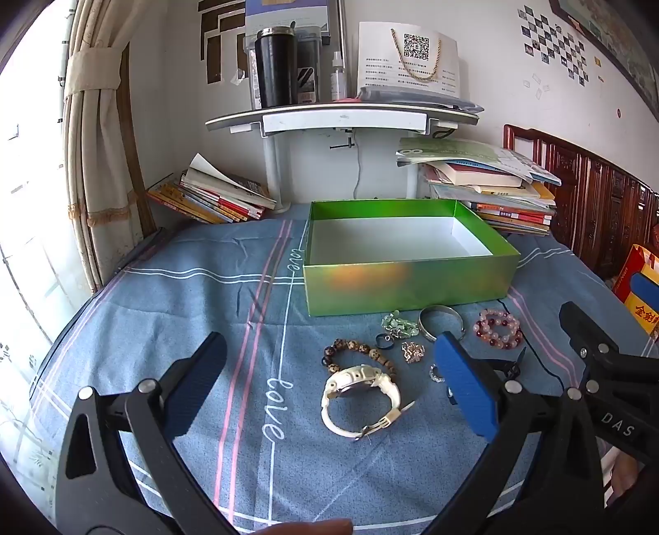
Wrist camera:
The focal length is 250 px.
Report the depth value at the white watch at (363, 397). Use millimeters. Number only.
204

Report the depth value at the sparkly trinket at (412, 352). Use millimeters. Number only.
229

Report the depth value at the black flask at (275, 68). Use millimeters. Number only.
322

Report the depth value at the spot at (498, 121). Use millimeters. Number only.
541

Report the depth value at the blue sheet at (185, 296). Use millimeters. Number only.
335

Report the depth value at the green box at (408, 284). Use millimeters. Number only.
273

